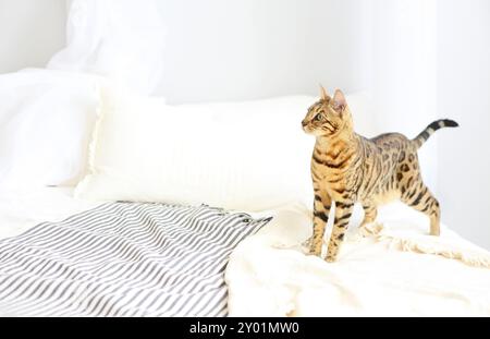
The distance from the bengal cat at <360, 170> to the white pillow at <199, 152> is 0.55 meters.
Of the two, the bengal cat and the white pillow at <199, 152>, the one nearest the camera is the bengal cat.
